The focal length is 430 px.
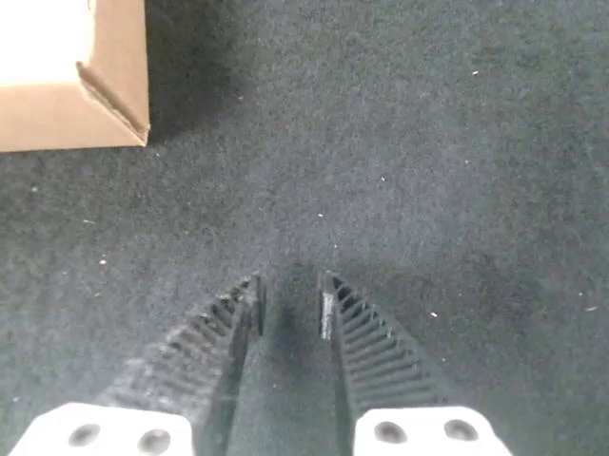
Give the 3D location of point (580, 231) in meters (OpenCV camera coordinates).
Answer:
(0.092, 0.003, 0.140)

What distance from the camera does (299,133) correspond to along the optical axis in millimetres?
138

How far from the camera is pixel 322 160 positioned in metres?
0.138

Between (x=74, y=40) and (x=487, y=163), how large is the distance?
0.395 ft

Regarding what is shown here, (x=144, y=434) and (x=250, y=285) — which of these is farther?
(x=250, y=285)

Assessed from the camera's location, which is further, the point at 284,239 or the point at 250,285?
the point at 284,239

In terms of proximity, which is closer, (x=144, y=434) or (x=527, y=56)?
(x=144, y=434)

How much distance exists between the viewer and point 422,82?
0.460 feet

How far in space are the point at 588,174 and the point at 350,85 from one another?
83mm

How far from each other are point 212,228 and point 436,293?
7.4 centimetres

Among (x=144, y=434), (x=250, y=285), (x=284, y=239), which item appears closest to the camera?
(x=144, y=434)

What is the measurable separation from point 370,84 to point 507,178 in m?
0.054

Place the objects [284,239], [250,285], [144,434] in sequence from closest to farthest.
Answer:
1. [144,434]
2. [250,285]
3. [284,239]

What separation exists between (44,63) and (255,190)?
0.215 ft

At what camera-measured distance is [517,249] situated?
0.456 feet

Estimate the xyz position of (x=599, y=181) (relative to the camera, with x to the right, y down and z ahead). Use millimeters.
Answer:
(98, -14, 141)

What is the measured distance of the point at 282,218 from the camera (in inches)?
5.36

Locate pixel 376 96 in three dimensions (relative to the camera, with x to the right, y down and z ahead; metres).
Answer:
(0.025, -0.041, 0.139)

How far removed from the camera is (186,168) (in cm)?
13.5

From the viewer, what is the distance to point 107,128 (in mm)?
118

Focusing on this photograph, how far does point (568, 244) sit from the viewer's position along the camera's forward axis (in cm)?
14.0

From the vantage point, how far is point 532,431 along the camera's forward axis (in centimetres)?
13.7

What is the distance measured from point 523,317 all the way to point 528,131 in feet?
0.198
